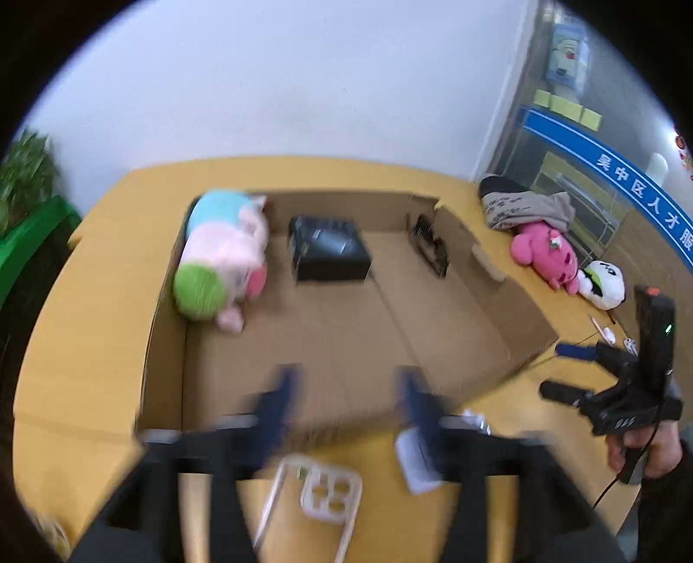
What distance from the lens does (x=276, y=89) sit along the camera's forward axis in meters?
0.569

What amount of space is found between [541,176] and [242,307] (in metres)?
1.116

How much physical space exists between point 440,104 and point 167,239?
918 mm

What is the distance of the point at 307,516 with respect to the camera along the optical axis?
0.170 m

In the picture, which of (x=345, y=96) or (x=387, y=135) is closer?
(x=345, y=96)

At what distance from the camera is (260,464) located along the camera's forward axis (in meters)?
0.064

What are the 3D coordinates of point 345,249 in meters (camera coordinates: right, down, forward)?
(-0.002, -0.065, 0.348)

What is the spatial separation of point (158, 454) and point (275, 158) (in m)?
0.819

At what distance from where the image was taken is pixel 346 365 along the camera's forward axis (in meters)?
0.280

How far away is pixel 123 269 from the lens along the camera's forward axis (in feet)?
1.004

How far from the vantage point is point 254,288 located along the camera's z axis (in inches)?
10.97

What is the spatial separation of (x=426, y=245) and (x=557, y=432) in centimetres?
38.6

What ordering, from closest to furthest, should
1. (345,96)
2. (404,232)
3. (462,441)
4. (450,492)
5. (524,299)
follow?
1. (462,441)
2. (450,492)
3. (524,299)
4. (404,232)
5. (345,96)

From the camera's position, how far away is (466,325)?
0.356m

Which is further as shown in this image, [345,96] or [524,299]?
[345,96]

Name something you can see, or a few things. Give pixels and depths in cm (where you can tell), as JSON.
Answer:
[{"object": "white packet", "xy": [411, 464], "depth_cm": 21.6}, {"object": "grey garment", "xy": [523, 208], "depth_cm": 57.6}, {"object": "clear phone case", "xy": [321, 494]}, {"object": "white panda plush", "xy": [603, 284]}, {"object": "pastel plush pig", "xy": [225, 256], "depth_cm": 22.9}, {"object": "black box", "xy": [329, 251], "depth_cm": 33.7}]

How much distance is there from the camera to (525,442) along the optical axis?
62mm

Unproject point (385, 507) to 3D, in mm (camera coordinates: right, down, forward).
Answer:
(34, 190, 186)
